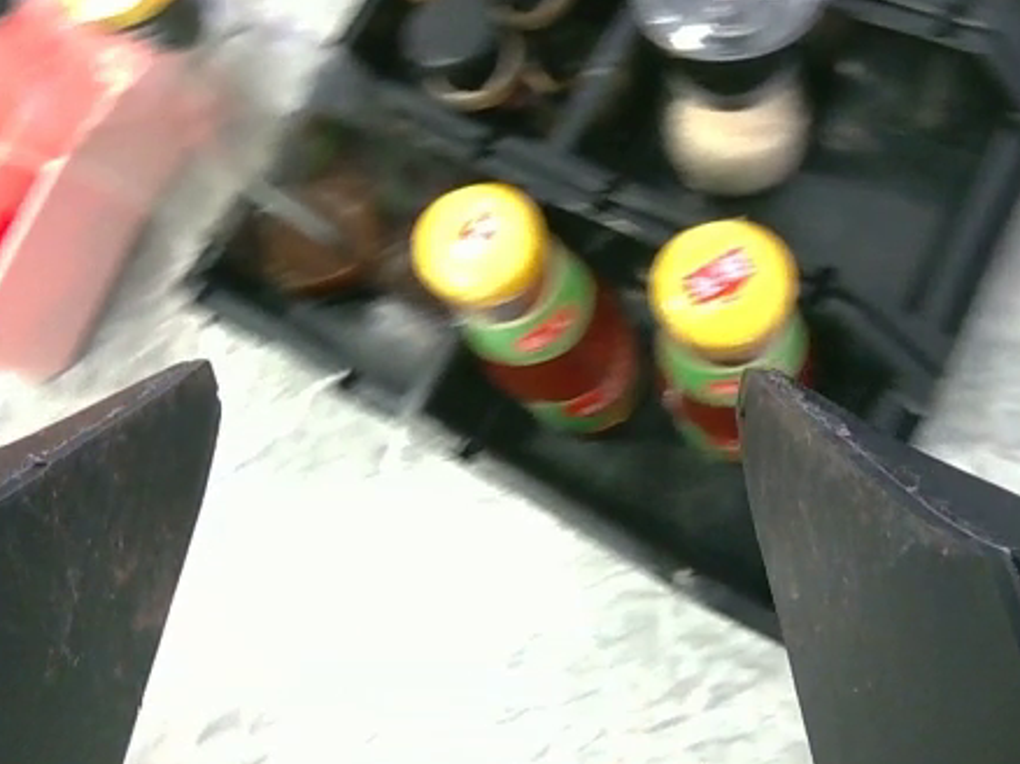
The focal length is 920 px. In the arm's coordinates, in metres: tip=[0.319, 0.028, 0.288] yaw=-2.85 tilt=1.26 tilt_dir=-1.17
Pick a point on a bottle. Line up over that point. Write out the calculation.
Bottle: at (546, 329)
Going straight down, the gripper lands at: (695, 535)
Gap right in the picture ≈ -0.024 m
Gap up in the picture ≈ 0.050 m
Picture right, in the arm's axes = (cos(yaw), sin(yaw)) = (cos(-2.85), sin(-2.85)) = (-0.958, -0.287)
Picture up, in the arm's axes = (-sin(yaw), cos(yaw)) = (0.287, -0.958)
Move = gap right × picture right + gap up × picture up = -0.024 × (-0.958, -0.287) + 0.050 × (0.287, -0.958) = (0.037, -0.041) m
New position = tip + move = (0.319, 0.028) + (0.037, -0.041) = (0.356, -0.013) m
Distance to move = √(0.037² + (-0.041)²) = 0.055 m
Lined up already (within 0.02 m)? 0.055 ≥ 0.02, so no
